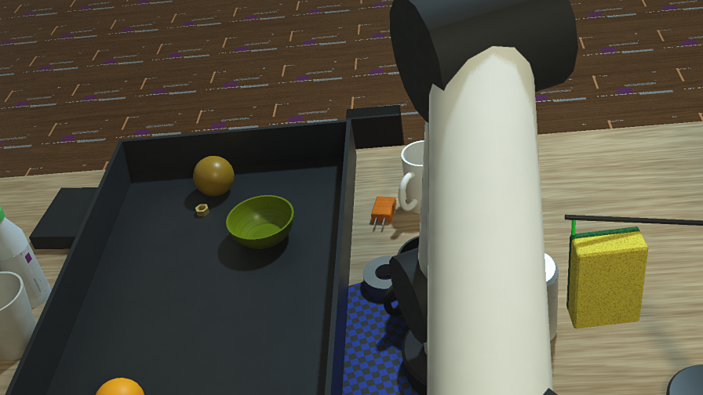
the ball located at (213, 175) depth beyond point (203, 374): 0.8 ft
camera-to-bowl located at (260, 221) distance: 4.3 ft
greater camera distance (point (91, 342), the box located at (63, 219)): The box located at (63, 219)
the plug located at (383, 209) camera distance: 4.2 ft
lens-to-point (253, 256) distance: 4.2 ft
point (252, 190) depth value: 4.6 ft
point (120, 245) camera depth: 4.4 ft
